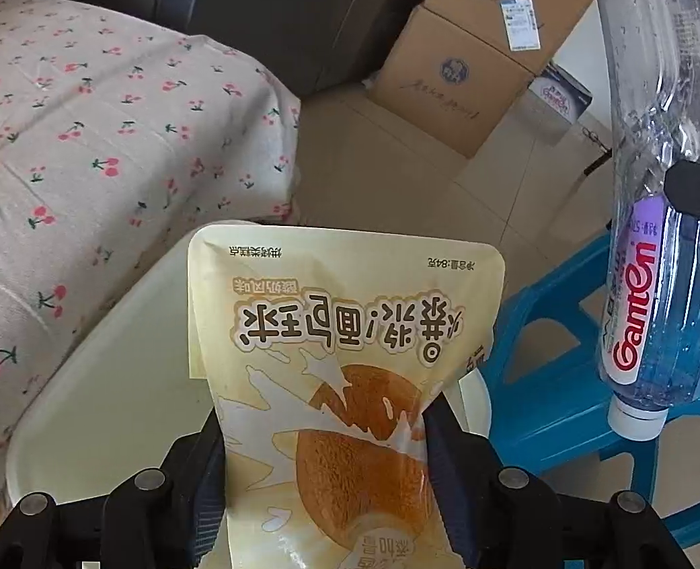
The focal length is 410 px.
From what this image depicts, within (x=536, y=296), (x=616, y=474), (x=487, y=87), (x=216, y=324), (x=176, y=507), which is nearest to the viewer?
(x=176, y=507)

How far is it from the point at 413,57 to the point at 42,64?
0.90m

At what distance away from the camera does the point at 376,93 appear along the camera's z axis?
101.6cm

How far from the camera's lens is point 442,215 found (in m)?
0.86

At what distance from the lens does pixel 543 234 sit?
104.5 cm

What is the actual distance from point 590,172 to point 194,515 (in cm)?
194.5

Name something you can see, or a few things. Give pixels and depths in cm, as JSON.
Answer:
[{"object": "yellow snack pouch", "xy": [347, 413], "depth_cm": 9.7}, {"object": "white bin", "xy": [104, 378], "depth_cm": 18.7}]

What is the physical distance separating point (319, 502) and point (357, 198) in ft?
2.34

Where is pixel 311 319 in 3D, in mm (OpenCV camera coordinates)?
(-9, 8, 98)

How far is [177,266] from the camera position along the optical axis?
225mm

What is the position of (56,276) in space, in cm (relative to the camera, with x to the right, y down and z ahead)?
(-12.0, -0.4, 13.8)

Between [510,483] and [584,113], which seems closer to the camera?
[510,483]

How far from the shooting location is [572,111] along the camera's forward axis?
187.8 cm

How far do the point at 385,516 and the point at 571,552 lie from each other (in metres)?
0.05

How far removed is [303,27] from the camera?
0.61 m

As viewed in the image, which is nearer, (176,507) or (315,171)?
(176,507)

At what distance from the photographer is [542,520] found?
0.06 m

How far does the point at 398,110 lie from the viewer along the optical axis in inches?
40.60
